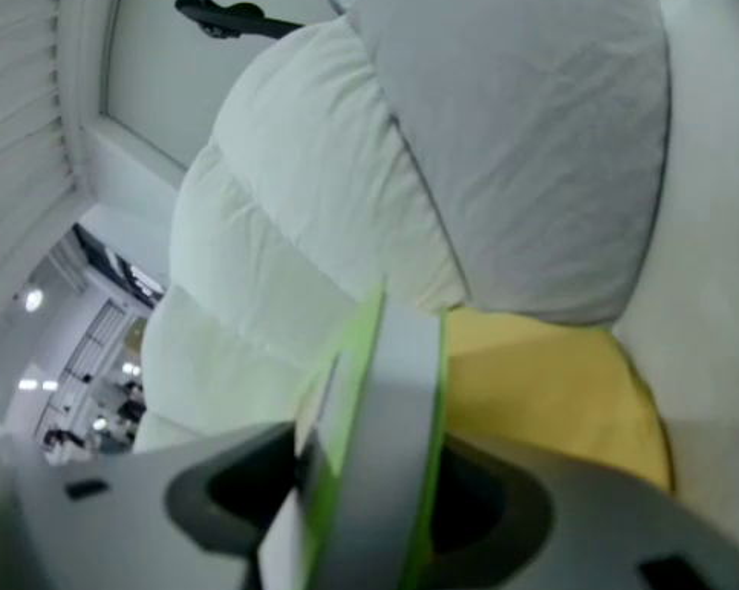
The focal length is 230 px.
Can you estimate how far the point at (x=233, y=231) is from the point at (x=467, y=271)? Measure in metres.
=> 0.238
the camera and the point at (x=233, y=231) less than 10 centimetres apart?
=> Nope
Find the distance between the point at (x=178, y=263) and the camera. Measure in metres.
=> 0.267
